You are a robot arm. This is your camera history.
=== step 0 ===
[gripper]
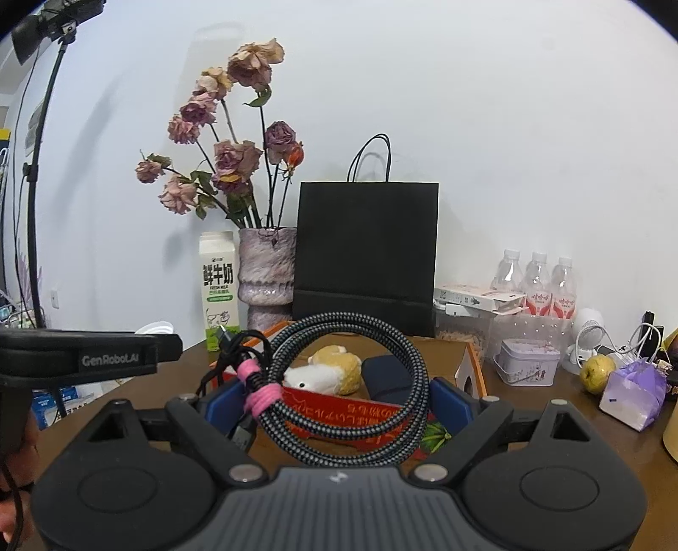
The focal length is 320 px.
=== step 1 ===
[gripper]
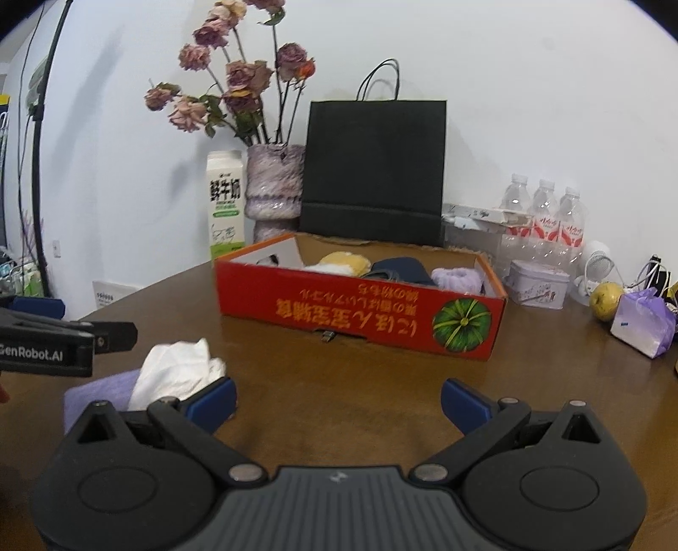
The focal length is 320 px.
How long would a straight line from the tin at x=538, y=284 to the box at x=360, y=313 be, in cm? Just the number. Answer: 34.2
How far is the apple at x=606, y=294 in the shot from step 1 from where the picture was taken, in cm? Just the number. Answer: 38.8
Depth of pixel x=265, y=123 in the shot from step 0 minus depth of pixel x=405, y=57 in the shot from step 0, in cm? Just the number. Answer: 11.6
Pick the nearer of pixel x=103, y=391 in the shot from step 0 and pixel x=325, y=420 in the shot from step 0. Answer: pixel x=325, y=420 in the shot from step 0
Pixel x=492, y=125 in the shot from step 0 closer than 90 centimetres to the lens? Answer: yes
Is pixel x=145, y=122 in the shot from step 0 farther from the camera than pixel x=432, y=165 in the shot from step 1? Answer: yes
